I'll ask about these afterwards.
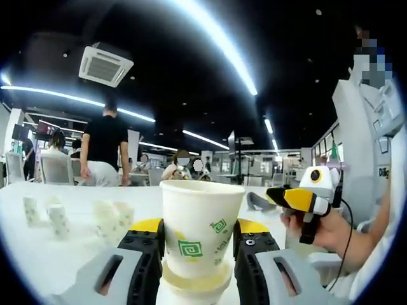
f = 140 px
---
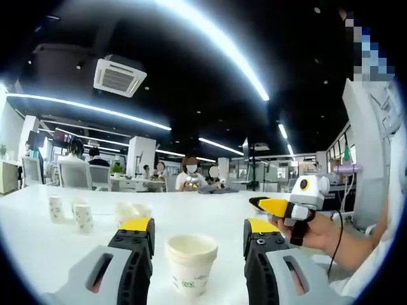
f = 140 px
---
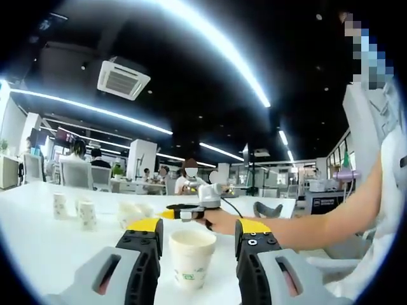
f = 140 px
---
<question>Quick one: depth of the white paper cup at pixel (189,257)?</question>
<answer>Approximately 141 mm</answer>
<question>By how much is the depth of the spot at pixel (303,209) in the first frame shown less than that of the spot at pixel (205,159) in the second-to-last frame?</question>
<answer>5267 mm</answer>
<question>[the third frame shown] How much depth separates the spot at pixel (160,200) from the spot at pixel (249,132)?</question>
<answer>Approximately 2901 mm</answer>
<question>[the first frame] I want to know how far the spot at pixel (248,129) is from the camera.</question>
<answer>Approximately 4537 mm</answer>
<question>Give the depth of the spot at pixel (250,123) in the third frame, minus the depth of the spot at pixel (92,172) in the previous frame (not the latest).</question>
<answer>1925 mm</answer>
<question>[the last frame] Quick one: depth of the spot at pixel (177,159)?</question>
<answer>Approximately 5431 mm</answer>
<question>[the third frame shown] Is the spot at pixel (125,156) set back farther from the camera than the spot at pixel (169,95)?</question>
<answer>Yes</answer>
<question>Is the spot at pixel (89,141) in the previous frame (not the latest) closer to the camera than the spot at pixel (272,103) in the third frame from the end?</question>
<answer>No</answer>
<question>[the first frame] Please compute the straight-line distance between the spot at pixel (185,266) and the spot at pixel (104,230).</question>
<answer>Approximately 216 mm</answer>
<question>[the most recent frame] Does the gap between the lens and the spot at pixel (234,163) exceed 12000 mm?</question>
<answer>No</answer>
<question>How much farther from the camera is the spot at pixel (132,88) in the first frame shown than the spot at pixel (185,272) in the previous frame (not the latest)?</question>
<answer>2280 mm</answer>
